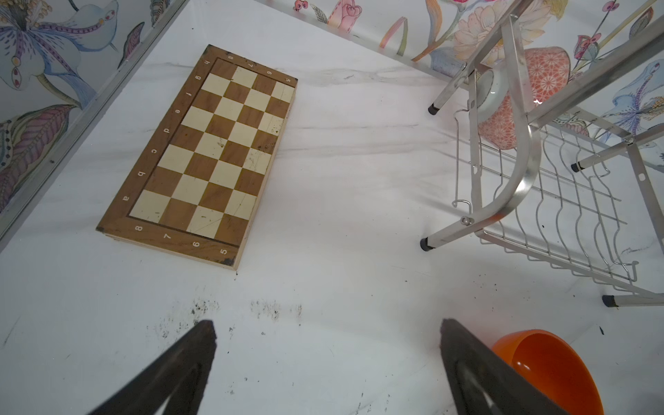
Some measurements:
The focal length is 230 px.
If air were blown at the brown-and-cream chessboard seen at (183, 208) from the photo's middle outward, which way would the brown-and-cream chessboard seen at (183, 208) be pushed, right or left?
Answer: left
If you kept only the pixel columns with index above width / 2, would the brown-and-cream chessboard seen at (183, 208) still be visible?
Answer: no
